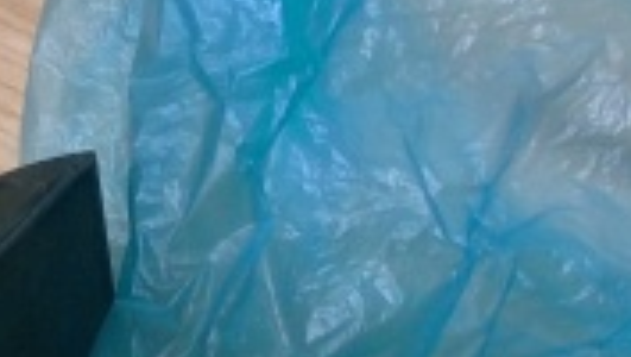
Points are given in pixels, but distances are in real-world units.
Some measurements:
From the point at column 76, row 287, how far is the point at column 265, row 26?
4.0 centimetres
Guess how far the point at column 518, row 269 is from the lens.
9.9 centimetres
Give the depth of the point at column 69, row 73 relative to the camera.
11.3 centimetres
